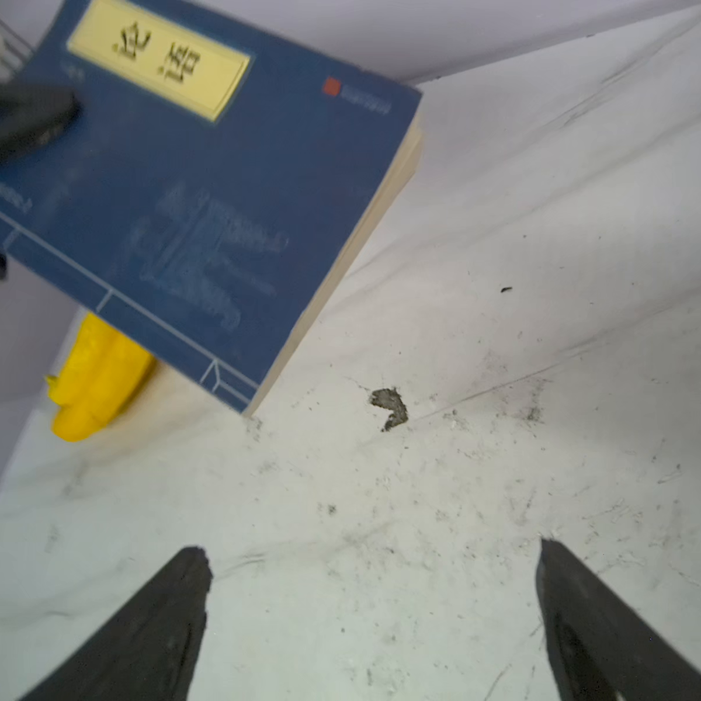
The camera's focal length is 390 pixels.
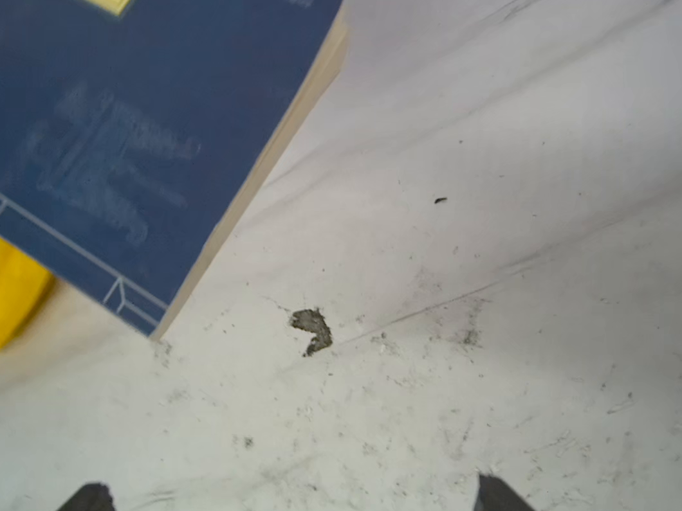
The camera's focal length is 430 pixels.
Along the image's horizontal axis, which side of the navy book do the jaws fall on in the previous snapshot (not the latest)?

right

